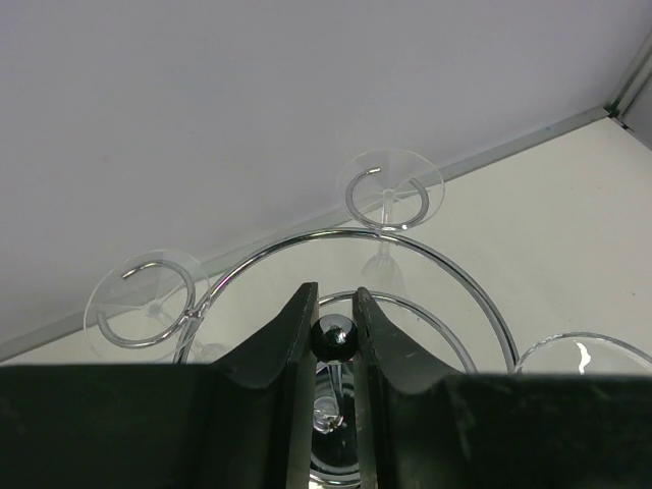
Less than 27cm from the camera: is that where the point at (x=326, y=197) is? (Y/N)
N.
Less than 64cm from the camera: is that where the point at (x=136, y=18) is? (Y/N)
Y.
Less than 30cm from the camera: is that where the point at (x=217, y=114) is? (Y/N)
N.
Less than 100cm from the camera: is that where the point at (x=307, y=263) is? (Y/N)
Y.
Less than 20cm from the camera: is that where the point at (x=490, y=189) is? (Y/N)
N.
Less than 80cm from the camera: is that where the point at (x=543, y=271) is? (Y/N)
Y.
